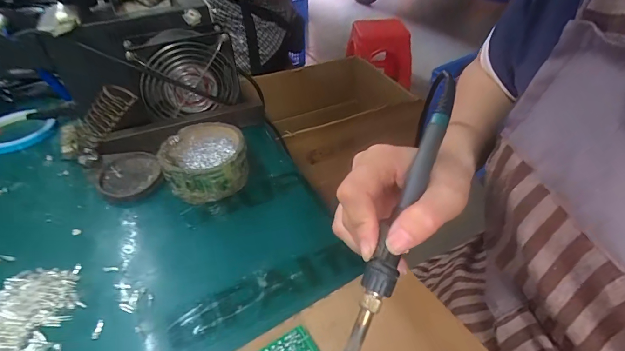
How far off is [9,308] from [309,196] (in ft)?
0.87

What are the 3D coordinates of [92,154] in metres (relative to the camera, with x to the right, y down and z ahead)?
(-0.239, -0.023, 0.373)

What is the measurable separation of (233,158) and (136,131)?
0.459 ft

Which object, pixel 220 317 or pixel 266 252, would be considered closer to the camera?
pixel 220 317

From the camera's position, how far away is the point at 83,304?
0.904 ft

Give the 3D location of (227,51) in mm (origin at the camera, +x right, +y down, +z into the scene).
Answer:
(-101, -149, 411)

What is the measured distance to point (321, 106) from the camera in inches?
45.64

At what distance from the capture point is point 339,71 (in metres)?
1.09

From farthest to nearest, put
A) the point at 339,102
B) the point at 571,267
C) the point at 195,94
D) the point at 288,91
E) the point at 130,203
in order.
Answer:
1. the point at 339,102
2. the point at 288,91
3. the point at 195,94
4. the point at 130,203
5. the point at 571,267

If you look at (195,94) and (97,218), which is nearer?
(97,218)

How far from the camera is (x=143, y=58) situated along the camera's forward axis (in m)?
0.37

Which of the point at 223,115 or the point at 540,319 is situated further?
the point at 223,115

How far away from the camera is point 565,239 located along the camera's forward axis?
0.627ft

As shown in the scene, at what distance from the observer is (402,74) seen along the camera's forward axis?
6.191ft

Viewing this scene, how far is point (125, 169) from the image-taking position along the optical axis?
0.39m

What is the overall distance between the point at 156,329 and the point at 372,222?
7.41 inches

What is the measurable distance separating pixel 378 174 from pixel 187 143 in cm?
26.2

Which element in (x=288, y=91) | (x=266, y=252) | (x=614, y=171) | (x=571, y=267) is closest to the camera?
(x=614, y=171)

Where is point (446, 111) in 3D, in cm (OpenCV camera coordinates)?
(8.8, -4.2, 22.4)

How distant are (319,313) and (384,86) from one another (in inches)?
42.53

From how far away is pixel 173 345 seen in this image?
0.25m

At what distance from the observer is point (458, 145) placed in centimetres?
26.6

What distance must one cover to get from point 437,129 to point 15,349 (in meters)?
0.33
